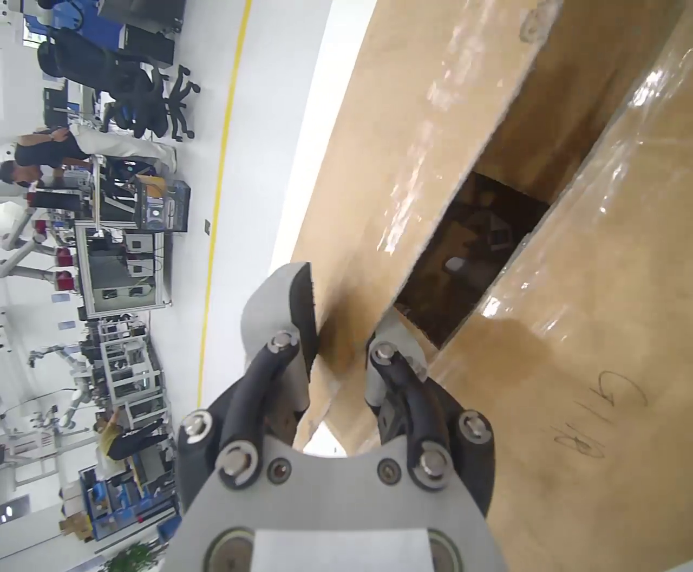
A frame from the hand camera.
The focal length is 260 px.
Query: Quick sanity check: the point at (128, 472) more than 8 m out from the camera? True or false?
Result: False.
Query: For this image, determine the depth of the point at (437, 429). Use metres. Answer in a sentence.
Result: It's roughly 0.07 m from the lens.
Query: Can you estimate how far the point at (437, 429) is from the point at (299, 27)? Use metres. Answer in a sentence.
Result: My estimate is 1.79 m.
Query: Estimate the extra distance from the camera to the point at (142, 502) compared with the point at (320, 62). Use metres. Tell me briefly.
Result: Approximately 3.66 m.
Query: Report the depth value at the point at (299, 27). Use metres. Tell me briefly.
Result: Looks like 1.22 m.
